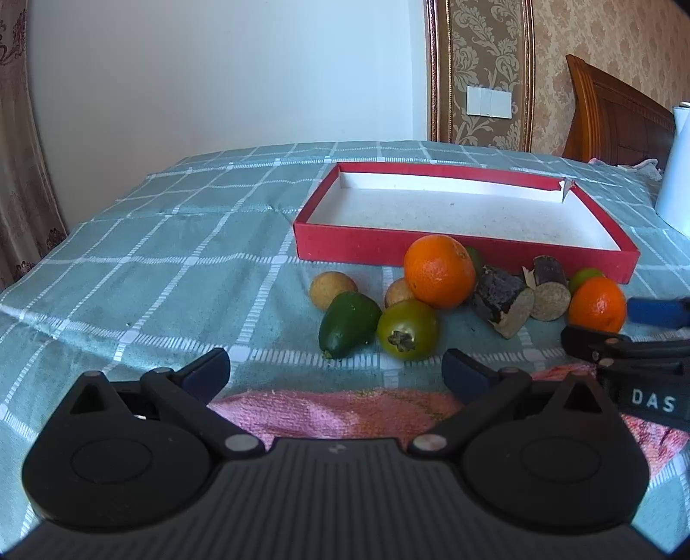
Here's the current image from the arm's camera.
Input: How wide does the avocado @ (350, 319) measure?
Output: I'd put it at 2.8 cm.
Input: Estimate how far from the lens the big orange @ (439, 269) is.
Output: 16.4 cm from the camera.
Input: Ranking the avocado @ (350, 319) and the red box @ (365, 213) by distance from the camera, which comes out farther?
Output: Farther: the red box
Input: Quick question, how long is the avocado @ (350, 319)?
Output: I'd say 4.0 cm.
